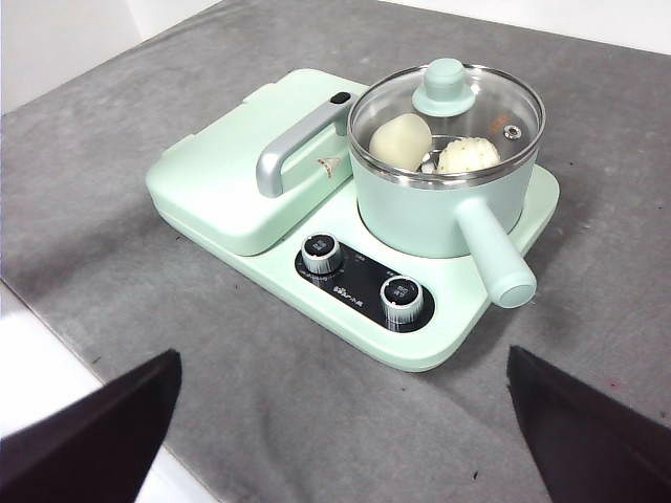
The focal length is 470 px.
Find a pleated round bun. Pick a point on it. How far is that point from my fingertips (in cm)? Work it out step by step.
Where the fingertips would meet: at (347, 363), depth ≈ 12.3 cm
Pleated round bun: at (469, 156), depth ≈ 38.6 cm
Ahead = object depth - fingertip depth = 38.6 - 12.3 = 26.3 cm
Right of the fingertips ≈ 10.1 cm
Down from the fingertips ≈ -10.6 cm
Straight-line distance = √(ahead² + right² + down²) = √(26.3² + 10.1² + (-10.6)²) = 30.1 cm
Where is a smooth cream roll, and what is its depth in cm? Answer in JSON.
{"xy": [401, 139], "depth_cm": 41.7}
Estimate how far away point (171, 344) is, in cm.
44.6
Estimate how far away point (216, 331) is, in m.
0.449
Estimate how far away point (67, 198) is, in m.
0.613
